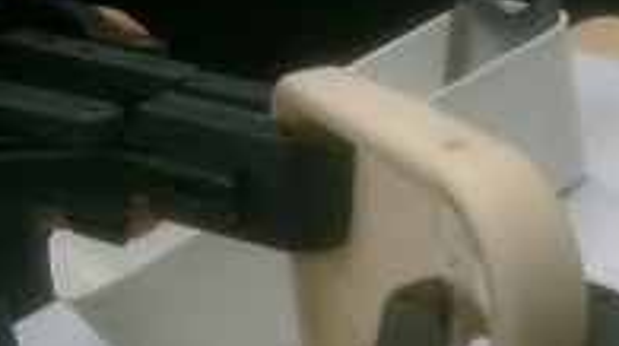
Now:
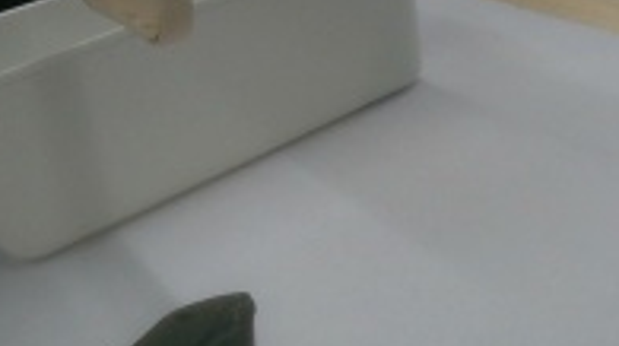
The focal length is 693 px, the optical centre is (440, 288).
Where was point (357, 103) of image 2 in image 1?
hidden
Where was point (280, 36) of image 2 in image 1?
hidden
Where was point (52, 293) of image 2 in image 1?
out of view
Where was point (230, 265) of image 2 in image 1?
out of view
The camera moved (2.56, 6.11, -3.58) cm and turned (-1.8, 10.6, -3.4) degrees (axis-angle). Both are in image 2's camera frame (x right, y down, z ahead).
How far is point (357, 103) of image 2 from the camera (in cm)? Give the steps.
Match in image 1: hidden, so can't triangulate
Depth by eye ≈ 41.6 cm
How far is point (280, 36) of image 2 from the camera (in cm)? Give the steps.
Match in image 1: hidden, so can't triangulate
Depth by eye ≈ 36.5 cm
